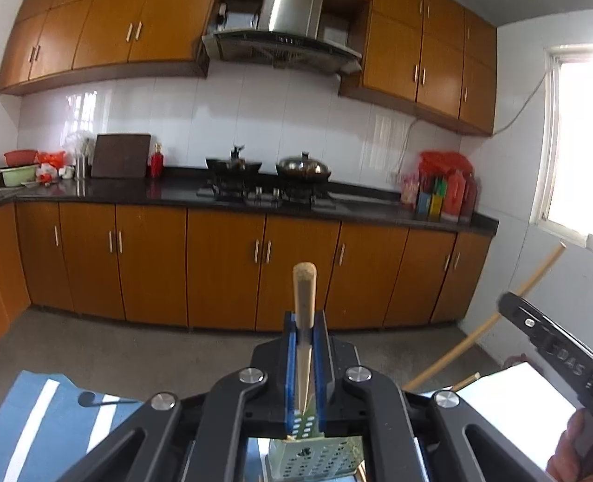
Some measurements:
<question>At which pixel can you see the grey floor, and how far away, in m?</question>
<answer>(166, 351), 1.3m</answer>
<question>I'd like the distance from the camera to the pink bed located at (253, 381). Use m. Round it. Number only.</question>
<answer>Not in this picture.</answer>
<question>Where in the image can you see a dark counter?</question>
<answer>(375, 212)</answer>
<question>What is the true 3D distance from point (327, 273) to point (180, 29) (m)? Round it. Number only.</question>
<answer>1.6</answer>
<question>does point (310, 127) exceed 1m in distance from the camera
(Y/N)</question>
<answer>Y.</answer>
<question>I want to know how far the pale green perforated holder located at (312, 463) is from the camera. Use m. Round it. Number only.</question>
<answer>0.3</answer>
